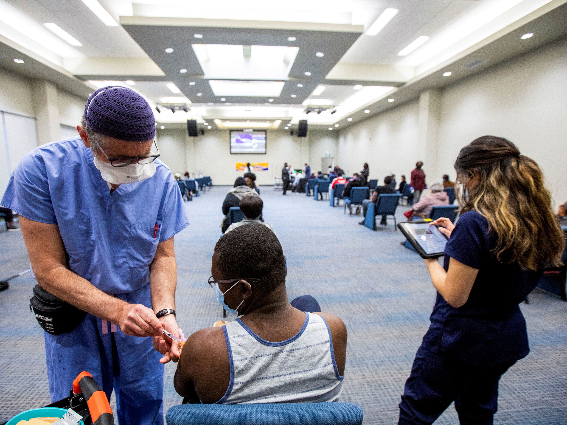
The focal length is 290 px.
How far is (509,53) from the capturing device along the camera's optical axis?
258 inches

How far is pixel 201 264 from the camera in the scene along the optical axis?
413 centimetres

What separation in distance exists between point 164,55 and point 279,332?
24.6 feet

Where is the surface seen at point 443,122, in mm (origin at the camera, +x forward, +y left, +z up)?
(9589, -5219, 2946)

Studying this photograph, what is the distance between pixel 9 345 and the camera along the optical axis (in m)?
2.29

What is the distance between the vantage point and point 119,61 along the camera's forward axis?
8107 mm

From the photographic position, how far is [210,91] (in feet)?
33.1

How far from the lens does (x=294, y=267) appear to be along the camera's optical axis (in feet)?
13.3

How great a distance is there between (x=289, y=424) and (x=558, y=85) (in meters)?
8.18

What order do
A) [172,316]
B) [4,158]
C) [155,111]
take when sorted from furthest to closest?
[155,111]
[4,158]
[172,316]

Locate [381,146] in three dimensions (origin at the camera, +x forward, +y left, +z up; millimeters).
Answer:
(13851, -4620, 3117)

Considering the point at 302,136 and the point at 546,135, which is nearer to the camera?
the point at 546,135

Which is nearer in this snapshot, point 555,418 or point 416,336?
point 555,418

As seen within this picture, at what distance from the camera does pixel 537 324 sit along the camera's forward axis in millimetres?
2630

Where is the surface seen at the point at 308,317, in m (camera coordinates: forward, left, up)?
(0.86, -0.07, -0.31)

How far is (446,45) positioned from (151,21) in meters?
6.90

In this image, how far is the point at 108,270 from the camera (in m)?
0.93

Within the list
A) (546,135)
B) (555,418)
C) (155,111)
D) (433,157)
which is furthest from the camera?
(155,111)

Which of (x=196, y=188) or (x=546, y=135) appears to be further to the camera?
(x=196, y=188)

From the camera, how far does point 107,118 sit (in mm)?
764

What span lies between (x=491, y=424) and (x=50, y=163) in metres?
1.87

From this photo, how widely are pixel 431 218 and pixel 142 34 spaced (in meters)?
6.14

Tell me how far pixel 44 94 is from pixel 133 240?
10790 millimetres
